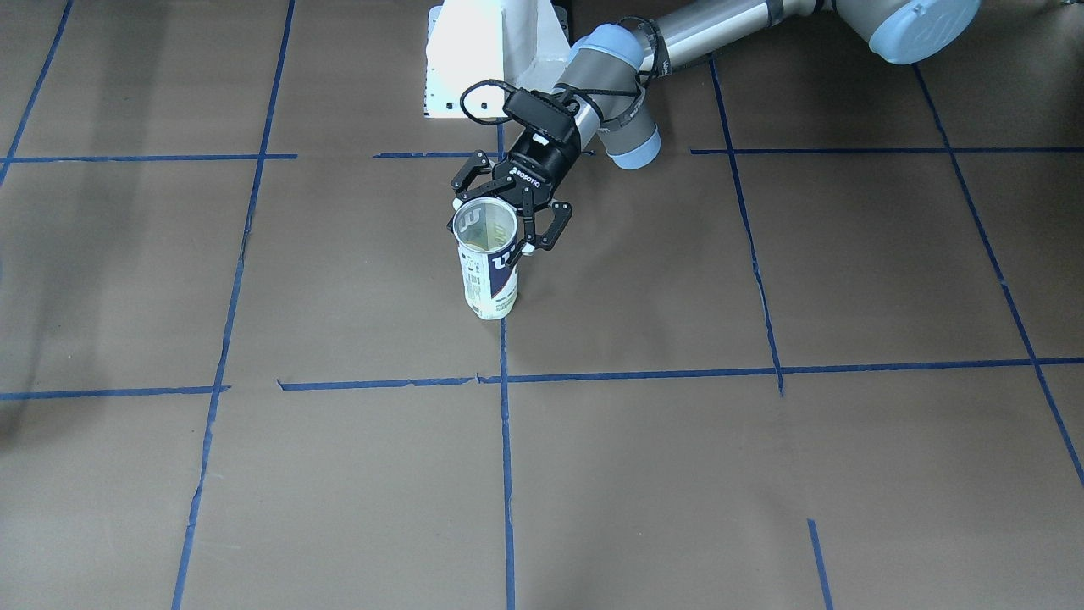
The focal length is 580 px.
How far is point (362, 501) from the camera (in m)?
0.759
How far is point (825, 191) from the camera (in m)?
0.997
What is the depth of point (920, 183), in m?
1.014
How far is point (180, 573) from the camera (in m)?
0.717
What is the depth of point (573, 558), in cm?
74.6
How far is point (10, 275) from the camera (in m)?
0.858
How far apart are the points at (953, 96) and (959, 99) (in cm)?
1.2
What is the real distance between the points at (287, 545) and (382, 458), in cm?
15.1
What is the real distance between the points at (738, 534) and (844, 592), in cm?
14.3
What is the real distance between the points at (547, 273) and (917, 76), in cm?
83.7
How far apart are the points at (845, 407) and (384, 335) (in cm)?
67.4
